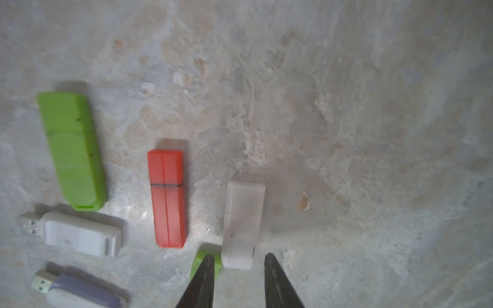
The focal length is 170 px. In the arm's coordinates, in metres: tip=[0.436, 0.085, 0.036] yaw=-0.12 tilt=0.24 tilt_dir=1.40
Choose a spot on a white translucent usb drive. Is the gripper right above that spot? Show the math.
White translucent usb drive: pixel (242, 223)
Spot straight below the gripper: (240, 247)
Offset right in the picture ≈ 0.001 m
Offset up in the picture ≈ 0.015 m
Picture right, in the arm's axes = (cos(yaw), sin(yaw)) = (cos(-0.12), sin(-0.12)) = (0.993, -0.120)
Picture up, in the arm's axes = (-sin(yaw), cos(yaw)) = (0.120, 0.993)
Move = offset right × picture right + offset up × picture up = 0.001 × (0.993, -0.120) + 0.015 × (0.120, 0.993) = (0.003, 0.015) m
Target = tip + move = (0.436, 0.085) + (0.003, 0.015) = (0.439, 0.100) m
Distance to move = √(0.003² + 0.015²) = 0.015 m
Lined up (within 0.02 m)? 0.015 < 0.02, so yes
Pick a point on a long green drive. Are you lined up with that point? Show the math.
Long green drive: pixel (71, 149)
Spot straight below the gripper: (240, 247)
Offset right in the picture ≈ -0.086 m
Offset up in the picture ≈ 0.057 m
Picture right, in the arm's axes = (cos(yaw), sin(yaw)) = (cos(-0.12), sin(-0.12)) = (0.993, -0.120)
Picture up, in the arm's axes = (-sin(yaw), cos(yaw)) = (0.120, 0.993)
Move = offset right × picture right + offset up × picture up = -0.086 × (0.993, -0.120) + 0.057 × (0.120, 0.993) = (-0.079, 0.067) m
Target = tip + move = (0.436, 0.085) + (-0.079, 0.067) = (0.357, 0.152) m
Distance to move = √((-0.079)² + 0.067²) = 0.104 m
Lined up (within 0.02 m)? 0.104 ≥ 0.02, so no
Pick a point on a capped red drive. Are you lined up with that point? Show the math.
Capped red drive: pixel (168, 198)
Spot straight below the gripper: (240, 247)
Offset right in the picture ≈ -0.040 m
Offset up in the picture ≈ 0.030 m
Picture right, in the arm's axes = (cos(yaw), sin(yaw)) = (cos(-0.12), sin(-0.12)) = (0.993, -0.120)
Picture up, in the arm's axes = (-sin(yaw), cos(yaw)) = (0.120, 0.993)
Move = offset right × picture right + offset up × picture up = -0.040 × (0.993, -0.120) + 0.030 × (0.120, 0.993) = (-0.036, 0.035) m
Target = tip + move = (0.436, 0.085) + (-0.036, 0.035) = (0.400, 0.120) m
Distance to move = √((-0.036)² + 0.035²) = 0.050 m
Lined up (within 0.02 m)? 0.050 ≥ 0.02, so no
